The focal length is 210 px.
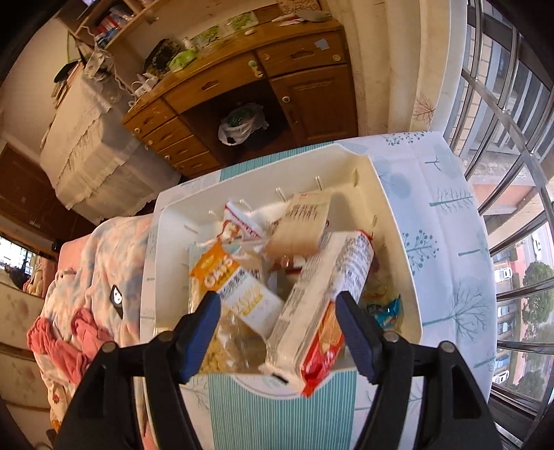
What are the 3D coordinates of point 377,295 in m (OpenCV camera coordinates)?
(0.122, 0.069, 0.232)

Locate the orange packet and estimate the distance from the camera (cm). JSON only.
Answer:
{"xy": [215, 273], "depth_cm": 21.7}

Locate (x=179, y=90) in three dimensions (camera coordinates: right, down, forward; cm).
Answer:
(-44.7, -67.5, 71.7)

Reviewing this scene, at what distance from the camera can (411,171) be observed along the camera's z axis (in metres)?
0.278

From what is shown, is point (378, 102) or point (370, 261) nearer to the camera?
point (370, 261)

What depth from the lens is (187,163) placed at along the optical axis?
1243mm

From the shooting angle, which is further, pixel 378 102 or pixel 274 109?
pixel 274 109

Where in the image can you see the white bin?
[367, 199]

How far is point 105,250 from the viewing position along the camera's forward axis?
2.377ft

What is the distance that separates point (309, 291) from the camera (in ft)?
0.624

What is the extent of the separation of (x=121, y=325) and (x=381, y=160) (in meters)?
0.905

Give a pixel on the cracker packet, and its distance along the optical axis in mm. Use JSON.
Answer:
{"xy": [301, 225], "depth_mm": 251}

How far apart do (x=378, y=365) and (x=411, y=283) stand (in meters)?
0.130

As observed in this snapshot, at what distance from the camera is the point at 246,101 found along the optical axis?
1149 mm

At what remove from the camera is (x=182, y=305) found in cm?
29.9

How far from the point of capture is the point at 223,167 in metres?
1.295

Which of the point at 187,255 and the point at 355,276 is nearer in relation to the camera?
the point at 355,276

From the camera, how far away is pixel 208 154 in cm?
117.0

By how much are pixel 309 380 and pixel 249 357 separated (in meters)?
0.082

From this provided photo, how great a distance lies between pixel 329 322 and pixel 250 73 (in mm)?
918
